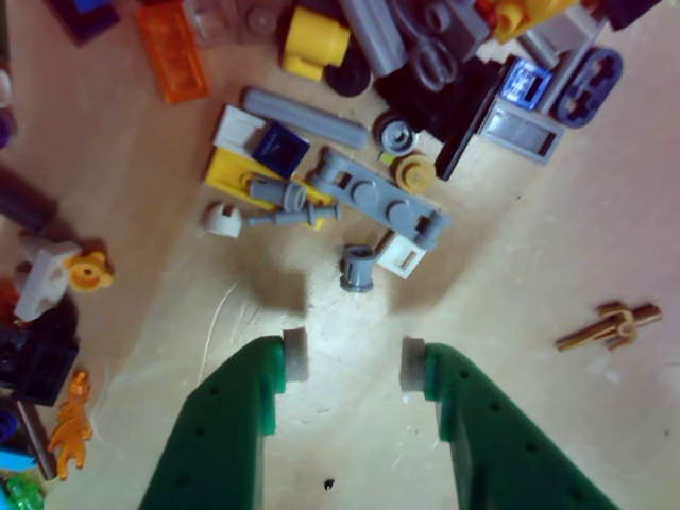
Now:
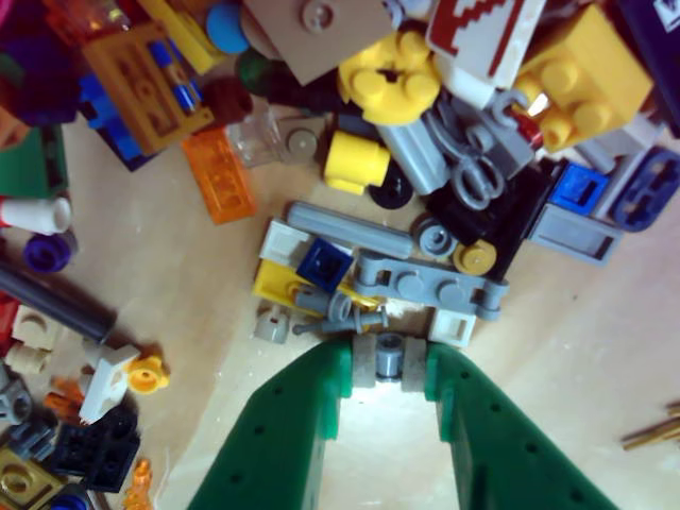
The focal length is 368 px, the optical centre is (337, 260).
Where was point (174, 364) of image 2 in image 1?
[119, 263]
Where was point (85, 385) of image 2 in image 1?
[20, 283]
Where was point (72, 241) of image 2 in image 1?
[11, 122]
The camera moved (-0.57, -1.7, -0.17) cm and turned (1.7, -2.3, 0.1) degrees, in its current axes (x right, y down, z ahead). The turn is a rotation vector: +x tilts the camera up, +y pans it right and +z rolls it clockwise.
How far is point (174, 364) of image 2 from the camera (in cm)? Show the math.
Match in image 1: (119, 263)
Lens distortion: small
With the camera's turn undone = (119, 263) rotated by (-1.7, 2.3, -0.1) degrees = (138, 274)
Shift in y = 274 - 364 = -90 px
Pixels from centre = 274 - 260 = 14 px
Depth = (focal length * move down - pixels from centre * move ahead) / shift = (368 * (-1.7) - 14 * (-0.17)) / (-90) = (-625.6 - (-2.38)) / (-90) = -623.22 / (-90) = 6.9 cm
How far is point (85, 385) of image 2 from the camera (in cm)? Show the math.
Match in image 1: (20, 283)
Lens distortion: small
With the camera's turn undone = (20, 283) rotated by (-1.7, 2.3, -0.1) degrees = (44, 294)
Shift in y = 294 - 385 = -91 px
Pixels from centre = 294 - 260 = 34 px
Depth = (focal length * move down - pixels from centre * move ahead) / shift = (368 * (-1.7) - 34 * (-0.17)) / (-91) = (-625.6 - (-5.78)) / (-91) = -619.82 / (-91) = 6.8 cm
